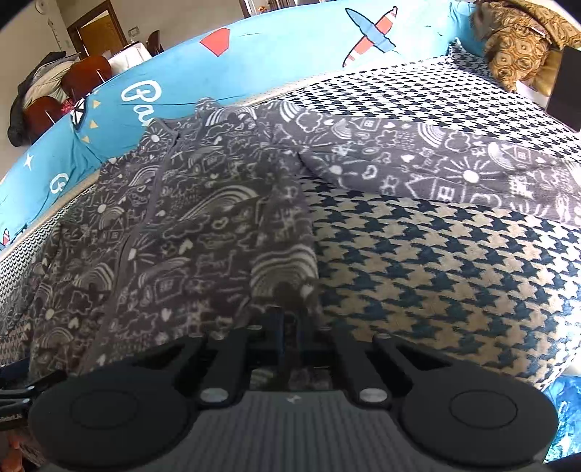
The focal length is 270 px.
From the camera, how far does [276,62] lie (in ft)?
1.378

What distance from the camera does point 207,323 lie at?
0.552 ft

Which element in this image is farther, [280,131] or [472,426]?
[280,131]

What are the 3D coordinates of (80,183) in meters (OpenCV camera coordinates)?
(-0.465, -0.150, 0.444)

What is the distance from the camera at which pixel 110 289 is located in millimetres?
226

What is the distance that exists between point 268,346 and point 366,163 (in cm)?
18.3

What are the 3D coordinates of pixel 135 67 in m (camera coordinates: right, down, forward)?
(-0.315, -0.372, 0.379)

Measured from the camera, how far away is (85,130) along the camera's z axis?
0.401 metres

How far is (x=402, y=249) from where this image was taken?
0.180 metres

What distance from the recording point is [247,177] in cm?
27.7

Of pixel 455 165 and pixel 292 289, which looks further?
pixel 455 165

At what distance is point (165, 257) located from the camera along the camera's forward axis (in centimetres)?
23.2

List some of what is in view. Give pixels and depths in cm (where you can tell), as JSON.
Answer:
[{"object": "jacket", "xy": [203, 224], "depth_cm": 24.7}, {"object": "brown patterned cushion", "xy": [519, 39]}]

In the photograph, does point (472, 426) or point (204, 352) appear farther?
point (204, 352)

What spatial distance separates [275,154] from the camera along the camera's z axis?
25.8 centimetres

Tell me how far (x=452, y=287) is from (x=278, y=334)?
0.121 metres

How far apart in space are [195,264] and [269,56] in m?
0.427

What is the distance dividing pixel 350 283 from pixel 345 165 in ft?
0.365
